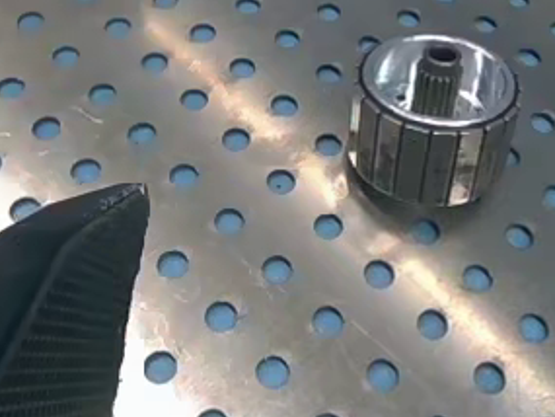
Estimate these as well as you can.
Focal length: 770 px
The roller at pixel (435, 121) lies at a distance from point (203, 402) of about 3.0 inches.
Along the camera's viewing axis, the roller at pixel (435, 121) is 6.5 inches out.
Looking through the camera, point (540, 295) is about 7.1 inches away.
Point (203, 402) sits 6.5 inches from the camera.
